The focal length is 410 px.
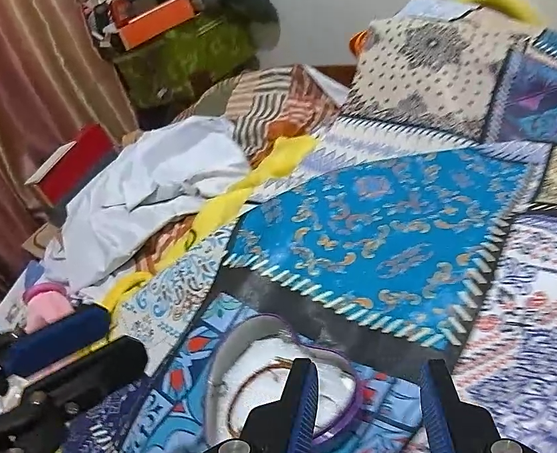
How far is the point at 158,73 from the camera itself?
1.527 m

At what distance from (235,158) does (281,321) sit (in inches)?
24.71

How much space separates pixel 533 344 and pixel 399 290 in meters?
0.107

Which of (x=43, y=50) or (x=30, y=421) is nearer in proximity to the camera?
(x=30, y=421)

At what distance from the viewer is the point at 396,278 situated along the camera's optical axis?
297mm

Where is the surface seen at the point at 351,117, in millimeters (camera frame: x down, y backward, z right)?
(-166, -605, 105)

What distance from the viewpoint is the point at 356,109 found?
604mm

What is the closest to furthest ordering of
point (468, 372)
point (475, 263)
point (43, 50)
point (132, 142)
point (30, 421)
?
point (30, 421) < point (468, 372) < point (475, 263) < point (132, 142) < point (43, 50)

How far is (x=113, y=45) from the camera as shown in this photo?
1.471 m

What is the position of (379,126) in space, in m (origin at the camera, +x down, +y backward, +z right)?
(-0.145, -0.567, 0.139)

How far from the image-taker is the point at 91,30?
1.523 meters

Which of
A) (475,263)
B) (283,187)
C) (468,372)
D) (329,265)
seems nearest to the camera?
(468,372)

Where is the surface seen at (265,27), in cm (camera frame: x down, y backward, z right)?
(-87.4, -168.1, -9.3)

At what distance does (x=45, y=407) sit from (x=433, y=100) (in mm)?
553

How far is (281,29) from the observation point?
65.00 inches

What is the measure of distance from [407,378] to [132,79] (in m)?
1.720

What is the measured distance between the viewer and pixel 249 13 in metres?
1.546

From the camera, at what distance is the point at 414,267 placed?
295 mm

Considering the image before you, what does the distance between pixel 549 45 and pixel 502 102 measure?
0.179 metres

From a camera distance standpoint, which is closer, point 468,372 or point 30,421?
point 30,421

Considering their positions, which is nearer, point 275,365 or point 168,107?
point 275,365

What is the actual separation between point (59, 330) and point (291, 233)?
8.45 inches

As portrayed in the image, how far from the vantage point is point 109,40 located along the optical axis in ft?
4.817
